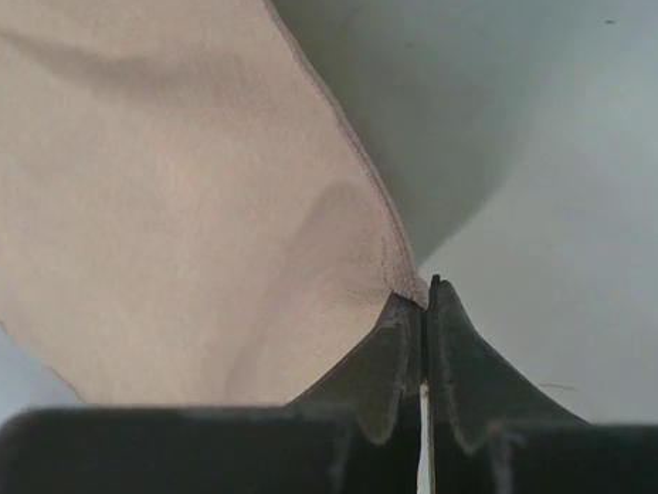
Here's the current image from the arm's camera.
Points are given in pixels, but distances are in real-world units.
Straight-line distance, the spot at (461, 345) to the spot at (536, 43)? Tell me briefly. Estimated: 93 millimetres.
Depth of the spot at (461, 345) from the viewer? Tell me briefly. Close to 99 millimetres.
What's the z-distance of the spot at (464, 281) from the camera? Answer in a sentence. That's 216 millimetres.
